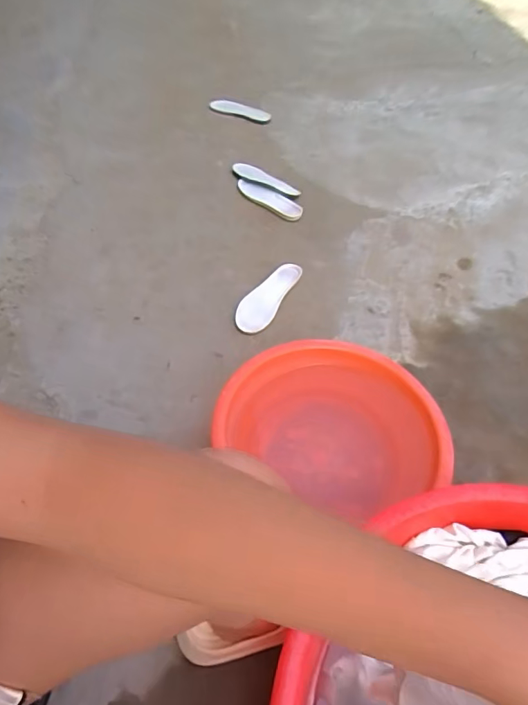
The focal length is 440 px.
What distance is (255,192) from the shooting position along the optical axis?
1.295 metres

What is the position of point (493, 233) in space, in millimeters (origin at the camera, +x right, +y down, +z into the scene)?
(575, -294, 1186)

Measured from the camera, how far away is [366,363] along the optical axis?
30.80 inches

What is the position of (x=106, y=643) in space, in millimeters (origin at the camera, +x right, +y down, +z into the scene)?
(-105, 193, 274)

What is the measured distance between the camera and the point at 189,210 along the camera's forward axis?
4.163 ft

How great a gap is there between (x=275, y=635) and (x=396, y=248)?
92.8 cm

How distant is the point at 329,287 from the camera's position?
1049 mm

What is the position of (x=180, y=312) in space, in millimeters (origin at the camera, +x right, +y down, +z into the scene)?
(-187, -86, 990)

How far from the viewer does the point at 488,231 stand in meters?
1.195

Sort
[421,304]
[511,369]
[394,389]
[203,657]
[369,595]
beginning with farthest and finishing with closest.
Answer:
1. [421,304]
2. [511,369]
3. [394,389]
4. [203,657]
5. [369,595]

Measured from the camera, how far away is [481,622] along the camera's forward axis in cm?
13.6

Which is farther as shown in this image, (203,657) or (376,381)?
(376,381)

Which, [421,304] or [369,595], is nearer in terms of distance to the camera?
[369,595]

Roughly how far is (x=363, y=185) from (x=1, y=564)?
4.608 feet

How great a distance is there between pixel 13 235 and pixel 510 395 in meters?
1.240

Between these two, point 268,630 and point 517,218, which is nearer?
point 268,630

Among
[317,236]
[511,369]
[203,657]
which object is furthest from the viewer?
[317,236]

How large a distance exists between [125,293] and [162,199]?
0.430 m

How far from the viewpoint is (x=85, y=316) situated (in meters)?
0.999

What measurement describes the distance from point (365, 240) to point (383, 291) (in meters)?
0.178

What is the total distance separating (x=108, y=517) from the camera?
180 mm

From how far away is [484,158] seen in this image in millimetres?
1423

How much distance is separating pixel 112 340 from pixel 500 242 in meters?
0.965
